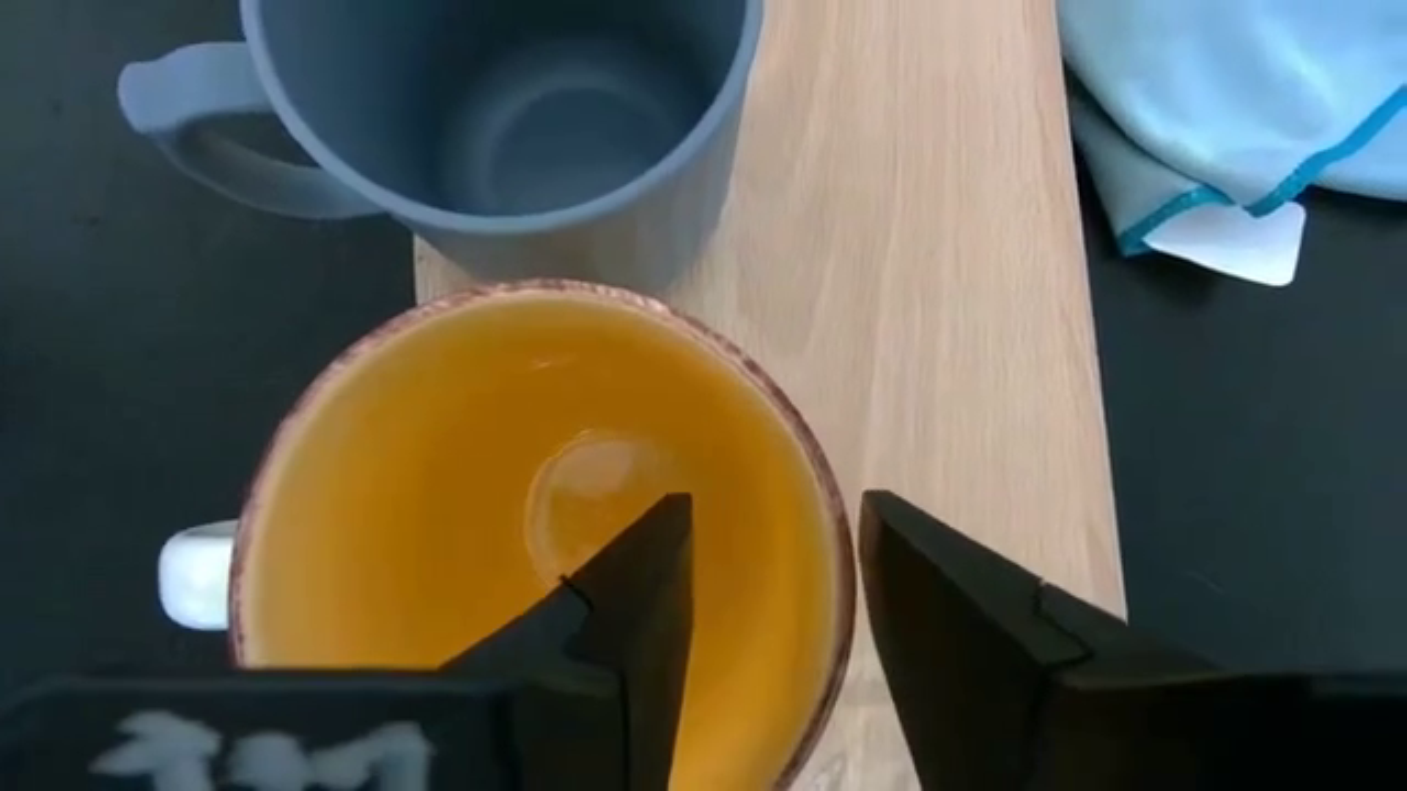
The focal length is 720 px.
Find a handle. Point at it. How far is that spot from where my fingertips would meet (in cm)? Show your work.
Where the fingertips would meet: pixel (774, 523), depth ≈ 10.9 cm
Handle: pixel (198, 552), depth ≈ 12.2 cm
Ahead = object depth − fingertip depth = 12.2 − 10.9 = 1.3 cm
Right of the fingertips ≈ -9.8 cm
Down from the fingertips ≈ 0.7 cm
Straight-line distance = √(ahead² + right² + down²) = √(1.3² + (-9.8)² + 0.7²) = 9.9 cm
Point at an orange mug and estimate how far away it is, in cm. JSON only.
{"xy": [539, 403], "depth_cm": 13.2}
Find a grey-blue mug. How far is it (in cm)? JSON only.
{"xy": [519, 121], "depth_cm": 20.5}
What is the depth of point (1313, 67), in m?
0.232
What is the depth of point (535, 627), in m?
0.065
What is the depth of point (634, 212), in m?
0.120
